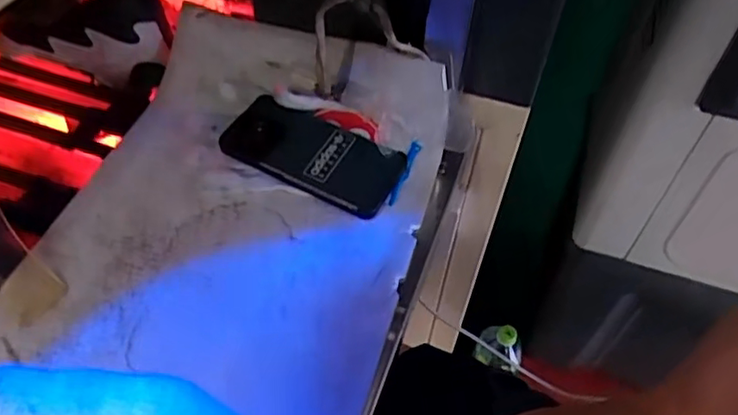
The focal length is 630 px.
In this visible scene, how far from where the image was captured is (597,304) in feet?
3.08

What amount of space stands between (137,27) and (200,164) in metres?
0.17

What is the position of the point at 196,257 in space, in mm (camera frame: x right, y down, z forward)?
(-143, 41, 518)

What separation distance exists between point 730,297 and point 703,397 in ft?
1.96

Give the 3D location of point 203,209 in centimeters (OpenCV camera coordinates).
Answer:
(-14.5, 0.2, 54.7)

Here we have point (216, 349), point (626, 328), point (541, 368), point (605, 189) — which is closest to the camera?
point (216, 349)

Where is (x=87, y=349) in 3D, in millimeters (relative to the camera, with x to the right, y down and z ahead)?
(-205, 104, 460)

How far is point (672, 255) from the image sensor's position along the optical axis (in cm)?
80.1

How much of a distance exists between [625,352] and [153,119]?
0.87 m

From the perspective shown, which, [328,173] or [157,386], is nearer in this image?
[157,386]

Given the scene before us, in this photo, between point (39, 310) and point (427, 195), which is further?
point (427, 195)

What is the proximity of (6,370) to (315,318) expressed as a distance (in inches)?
11.01

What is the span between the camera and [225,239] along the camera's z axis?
1.744ft

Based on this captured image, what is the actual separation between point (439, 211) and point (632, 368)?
0.73m

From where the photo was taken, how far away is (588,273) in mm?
891

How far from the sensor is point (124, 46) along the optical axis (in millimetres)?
638

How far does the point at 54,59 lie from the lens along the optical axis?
68.1 centimetres

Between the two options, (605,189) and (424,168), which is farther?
(605,189)

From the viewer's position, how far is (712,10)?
0.56 metres

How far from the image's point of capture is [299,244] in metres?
0.53

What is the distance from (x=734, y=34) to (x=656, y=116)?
0.372 feet

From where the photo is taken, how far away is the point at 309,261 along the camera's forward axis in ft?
1.72

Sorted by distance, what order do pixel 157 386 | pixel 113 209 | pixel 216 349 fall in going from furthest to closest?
pixel 113 209, pixel 216 349, pixel 157 386
